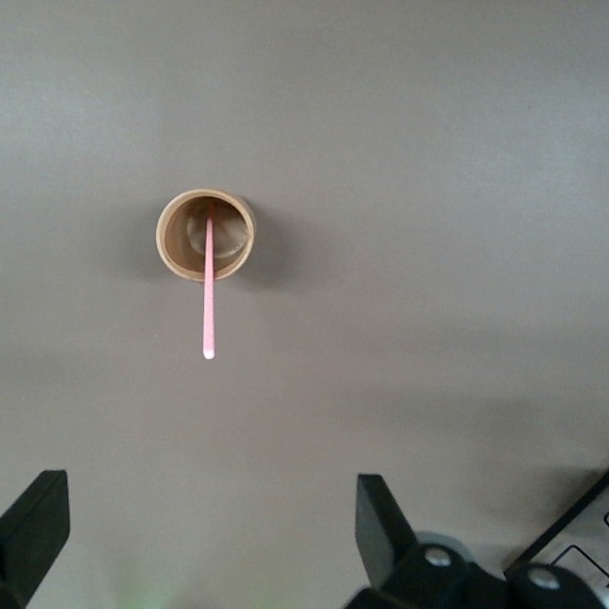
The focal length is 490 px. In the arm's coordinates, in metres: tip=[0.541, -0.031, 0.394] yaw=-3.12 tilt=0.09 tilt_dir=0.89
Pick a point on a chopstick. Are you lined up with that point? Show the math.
Chopstick: pixel (208, 288)
Where the gripper would land: (257, 293)
Error right in the picture: about -0.036 m
Error up in the picture: about 0.026 m
Picture right, in the arm's axes = (cos(yaw), sin(yaw)) = (cos(-3.12), sin(-3.12)) = (-1.000, -0.022)
Picture up, in the arm's axes = (-sin(yaw), cos(yaw)) = (0.022, -1.000)
Move = error right * picture right + error up * picture up = -0.036 * (-1.000, -0.022) + 0.026 * (0.022, -1.000) = (0.037, -0.025) m
Target = tip + move = (0.541, -0.031) + (0.037, -0.025) = (0.578, -0.056) m
Distance to move = sqrt(0.037^2 + (-0.025)^2) = 0.045 m
Lined up (within 0.02 m)? 0.045 >= 0.02, so no
